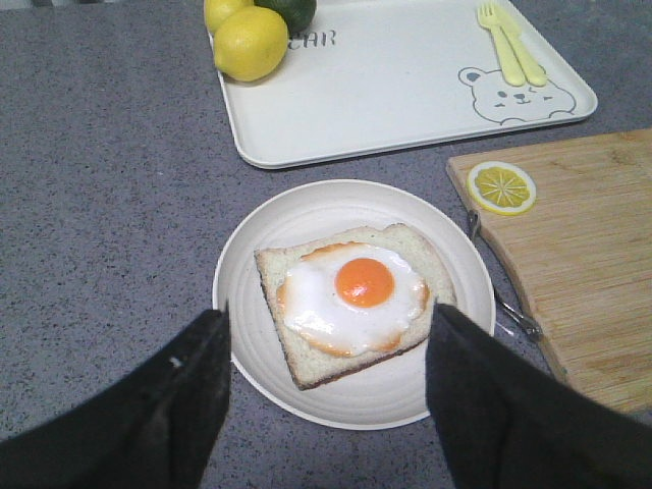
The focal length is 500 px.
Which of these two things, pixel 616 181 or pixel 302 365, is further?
pixel 616 181

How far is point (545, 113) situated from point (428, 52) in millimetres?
146

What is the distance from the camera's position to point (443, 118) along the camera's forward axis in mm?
504

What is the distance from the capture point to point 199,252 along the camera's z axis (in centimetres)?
39.3

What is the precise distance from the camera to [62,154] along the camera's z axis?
0.447m

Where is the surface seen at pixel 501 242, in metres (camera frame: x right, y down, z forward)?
(0.139, 0.017, 0.399)

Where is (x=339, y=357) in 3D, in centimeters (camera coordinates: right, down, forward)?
(0.8, 8.8, 32.7)

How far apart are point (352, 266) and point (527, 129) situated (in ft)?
0.867

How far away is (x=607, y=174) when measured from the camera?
45.2 cm

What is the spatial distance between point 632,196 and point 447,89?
20.4 centimetres

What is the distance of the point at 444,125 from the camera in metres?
0.497

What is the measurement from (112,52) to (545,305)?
0.491 meters

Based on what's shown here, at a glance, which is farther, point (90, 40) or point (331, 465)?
point (90, 40)

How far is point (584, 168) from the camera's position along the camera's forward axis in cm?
45.5

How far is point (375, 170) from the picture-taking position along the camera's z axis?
0.457 metres

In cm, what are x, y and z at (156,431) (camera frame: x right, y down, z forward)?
(-2.5, 3.1, 7.4)

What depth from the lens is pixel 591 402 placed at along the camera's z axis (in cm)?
7.5

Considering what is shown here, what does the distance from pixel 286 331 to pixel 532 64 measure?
41.7cm

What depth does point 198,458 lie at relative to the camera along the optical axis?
0.093 meters

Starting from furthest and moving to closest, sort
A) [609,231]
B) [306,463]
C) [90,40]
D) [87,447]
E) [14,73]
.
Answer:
[90,40] > [14,73] > [609,231] > [306,463] > [87,447]

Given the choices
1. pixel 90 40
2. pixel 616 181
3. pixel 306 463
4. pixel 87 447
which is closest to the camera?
pixel 87 447

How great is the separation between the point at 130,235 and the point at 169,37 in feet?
0.897

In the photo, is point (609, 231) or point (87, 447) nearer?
point (87, 447)
